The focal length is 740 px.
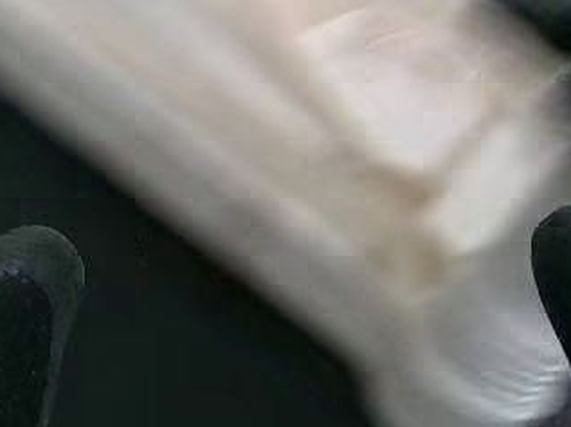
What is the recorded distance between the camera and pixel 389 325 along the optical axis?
292 millimetres

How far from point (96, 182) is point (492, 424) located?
19.5cm

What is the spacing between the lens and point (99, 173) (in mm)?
339

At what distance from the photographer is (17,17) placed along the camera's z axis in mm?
337

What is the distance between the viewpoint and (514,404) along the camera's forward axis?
0.273 metres

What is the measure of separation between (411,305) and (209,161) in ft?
0.333

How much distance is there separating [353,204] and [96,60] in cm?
13.4

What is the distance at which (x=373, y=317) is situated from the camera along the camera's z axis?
0.971 feet

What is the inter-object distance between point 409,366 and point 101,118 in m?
0.166

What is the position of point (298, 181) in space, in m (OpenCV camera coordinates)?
(0.005, -0.014, 0.321)

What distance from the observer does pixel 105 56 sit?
33.4 centimetres

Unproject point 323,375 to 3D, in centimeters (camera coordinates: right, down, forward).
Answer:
(1.5, 6.5, 30.4)

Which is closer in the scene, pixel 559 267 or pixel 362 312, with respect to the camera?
pixel 559 267

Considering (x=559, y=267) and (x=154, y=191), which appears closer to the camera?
(x=559, y=267)

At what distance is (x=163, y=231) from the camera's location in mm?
328

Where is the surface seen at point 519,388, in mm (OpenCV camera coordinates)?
(82, 61, 267)

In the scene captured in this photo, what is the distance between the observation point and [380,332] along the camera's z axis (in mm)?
295

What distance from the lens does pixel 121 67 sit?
1.089 ft

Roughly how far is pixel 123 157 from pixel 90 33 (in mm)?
68

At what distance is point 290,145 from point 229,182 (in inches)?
1.69
